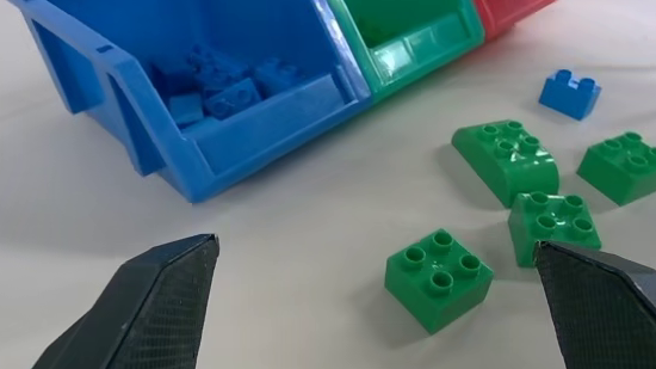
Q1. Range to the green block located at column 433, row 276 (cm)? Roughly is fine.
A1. Around 19 centimeters.

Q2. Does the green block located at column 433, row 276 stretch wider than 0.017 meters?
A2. Yes

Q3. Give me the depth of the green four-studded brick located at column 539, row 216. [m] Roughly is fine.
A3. Close to 0.21 meters.

